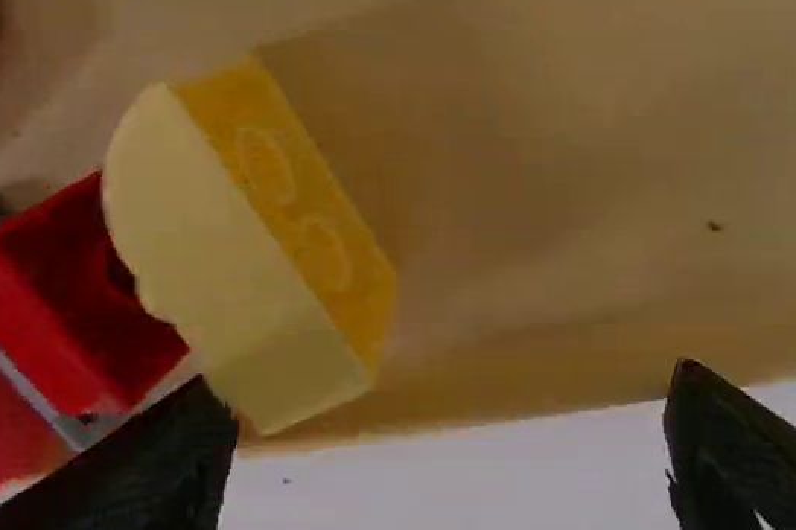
How far apart sideways are the gripper tips and the glossy red block at pixel (92,299), and in what direction?
Answer: left: 5.2 centimeters
How far do you have to raise or lower the gripper, in its own frame, to point straight at the glossy red block at pixel (92,299)?
Answer: up: 1.9 centimeters
What is the depth value of the glossy red block at pixel (92,299)?
Answer: 8.7 centimeters
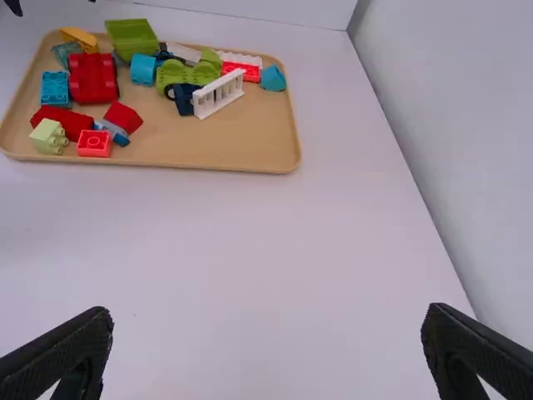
How far apart sideways are the gripper tips and the red brick at pixel (94,143), and in what direction?
Answer: left: 21.3 centimeters
How far do you have to raise or lower the gripper, in its own frame, to point straight at the dark-blue block?
Answer: up: 0.5 centimeters
What is the depth value of the red brick at pixel (94,143)?
Answer: 39.5 centimeters
